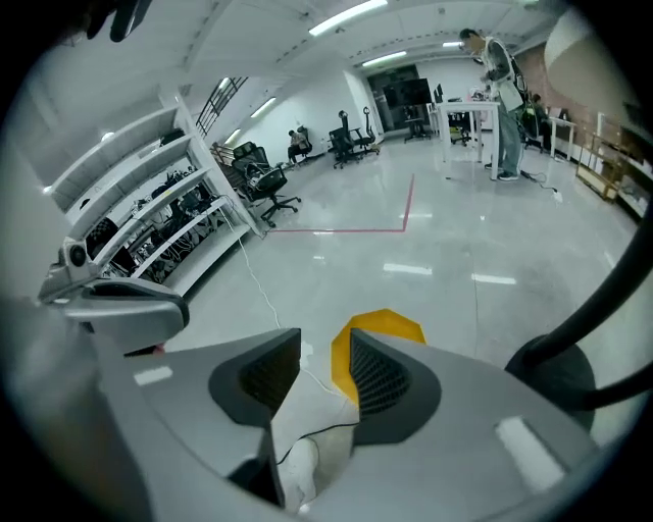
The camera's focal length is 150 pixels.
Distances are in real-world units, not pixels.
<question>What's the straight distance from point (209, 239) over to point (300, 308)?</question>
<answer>190.5 centimetres.</answer>
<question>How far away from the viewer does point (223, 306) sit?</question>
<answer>108.6 centimetres.</answer>
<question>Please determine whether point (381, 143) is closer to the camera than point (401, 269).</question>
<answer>No.</answer>
